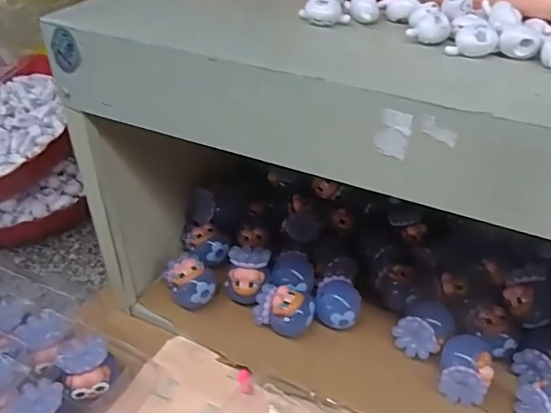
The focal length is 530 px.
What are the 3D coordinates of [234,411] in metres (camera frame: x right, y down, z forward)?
(-0.032, 0.159, 0.410)

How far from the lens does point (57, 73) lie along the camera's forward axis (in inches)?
14.22

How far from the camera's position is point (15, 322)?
45.3 centimetres

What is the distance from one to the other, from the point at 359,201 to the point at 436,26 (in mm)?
278

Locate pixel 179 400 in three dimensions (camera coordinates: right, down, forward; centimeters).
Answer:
(-7.7, 15.7, 43.2)

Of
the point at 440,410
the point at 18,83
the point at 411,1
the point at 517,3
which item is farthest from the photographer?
the point at 18,83

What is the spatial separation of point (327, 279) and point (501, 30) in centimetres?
26.2

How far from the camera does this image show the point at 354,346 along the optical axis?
468mm

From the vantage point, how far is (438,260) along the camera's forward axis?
50.0 centimetres

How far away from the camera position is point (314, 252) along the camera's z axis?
515 millimetres

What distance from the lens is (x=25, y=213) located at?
0.568 metres

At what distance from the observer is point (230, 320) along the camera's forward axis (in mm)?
490

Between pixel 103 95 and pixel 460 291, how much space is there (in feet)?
1.111

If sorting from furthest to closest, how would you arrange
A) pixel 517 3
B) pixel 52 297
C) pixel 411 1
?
pixel 52 297, pixel 411 1, pixel 517 3

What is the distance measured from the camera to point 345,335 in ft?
1.560

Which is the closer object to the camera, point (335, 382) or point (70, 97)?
point (70, 97)

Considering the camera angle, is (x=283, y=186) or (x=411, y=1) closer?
(x=411, y=1)

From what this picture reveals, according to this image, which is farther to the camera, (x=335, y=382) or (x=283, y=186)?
(x=283, y=186)

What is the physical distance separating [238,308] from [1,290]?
20.5cm

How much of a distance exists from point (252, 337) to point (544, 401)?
23.8cm

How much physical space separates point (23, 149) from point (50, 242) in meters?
0.128

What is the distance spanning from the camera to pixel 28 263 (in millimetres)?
570

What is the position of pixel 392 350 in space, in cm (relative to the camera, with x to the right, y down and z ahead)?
(10.2, 12.6, 45.7)
